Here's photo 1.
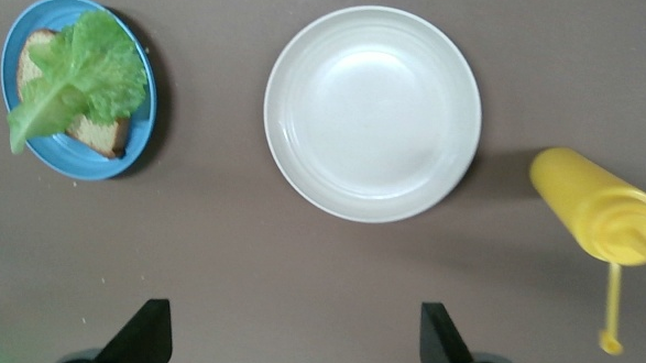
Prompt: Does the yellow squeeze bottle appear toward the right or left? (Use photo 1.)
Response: Right

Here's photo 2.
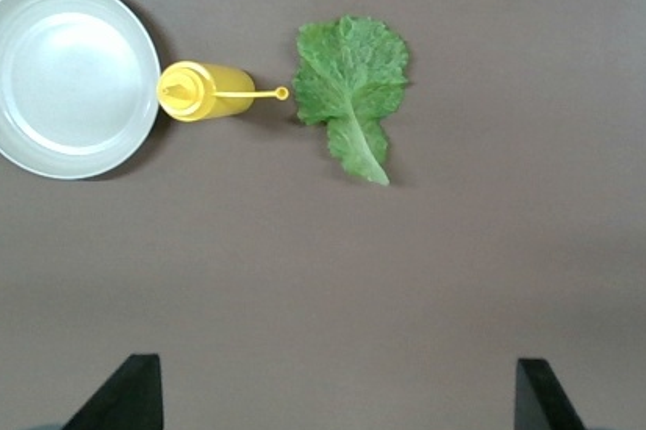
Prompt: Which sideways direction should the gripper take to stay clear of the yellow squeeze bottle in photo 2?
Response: Right

